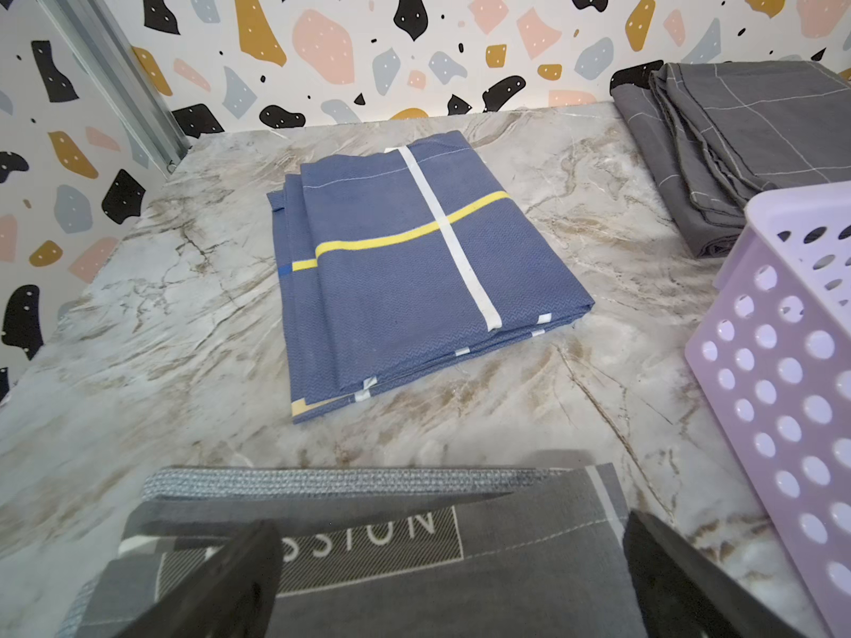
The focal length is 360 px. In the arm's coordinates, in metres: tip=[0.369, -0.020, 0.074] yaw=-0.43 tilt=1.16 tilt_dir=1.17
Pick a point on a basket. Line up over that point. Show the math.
Basket: pixel (829, 344)
Spot straight below the gripper: (464, 565)
Gap right in the picture ≈ 0.123 m
Gap up in the picture ≈ 0.048 m
Picture right, in the arm's axes = (cos(yaw), sin(yaw)) = (cos(-0.43), sin(-0.43)) = (0.909, -0.417)
Picture up, in the arm's axes = (-sin(yaw), cos(yaw)) = (0.417, 0.909)
Move = gap right × picture right + gap up × picture up = 0.123 × (0.909, -0.417) + 0.048 × (0.417, 0.909) = (0.132, -0.008) m
New position = tip + move = (0.369, -0.020) + (0.132, -0.008) = (0.501, -0.028) m
Length of the move = √(0.132² + (-0.008)²) = 0.132 m
Already lined up (within 0.02 m)? 0.132 ≥ 0.02, so no
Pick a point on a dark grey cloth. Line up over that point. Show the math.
Dark grey cloth: pixel (737, 129)
Spot straight below the gripper: (464, 565)
Gap right in the picture ≈ 0.240 m
Gap up in the picture ≈ 0.293 m
Picture right, in the arm's axes = (cos(yaw), sin(yaw)) = (cos(-0.43), sin(-0.43)) = (0.909, -0.417)
Picture up, in the arm's axes = (-sin(yaw), cos(yaw)) = (0.417, 0.909)
Move = gap right × picture right + gap up × picture up = 0.240 × (0.909, -0.417) + 0.293 × (0.417, 0.909) = (0.340, 0.166) m
New position = tip + move = (0.369, -0.020) + (0.340, 0.166) = (0.709, 0.146) m
Length of the move = √(0.340² + 0.166²) = 0.378 m
Already lined up (within 0.02 m)? 0.378 ≥ 0.02, so no
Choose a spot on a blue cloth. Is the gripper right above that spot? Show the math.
Blue cloth: pixel (380, 313)
Spot straight below the gripper: (464, 565)
Gap right in the picture ≈ -0.047 m
Gap up in the picture ≈ 0.117 m
Picture right, in the arm's axes = (cos(yaw), sin(yaw)) = (cos(-0.43), sin(-0.43)) = (0.909, -0.417)
Picture up, in the arm's axes = (-sin(yaw), cos(yaw)) = (0.417, 0.909)
Move = gap right × picture right + gap up × picture up = -0.047 × (0.909, -0.417) + 0.117 × (0.417, 0.909) = (0.006, 0.126) m
New position = tip + move = (0.369, -0.020) + (0.006, 0.126) = (0.375, 0.106) m
Length of the move = √(0.006² + 0.126²) = 0.126 m
Lined up (within 0.02 m)? 0.126 ≥ 0.02, so no
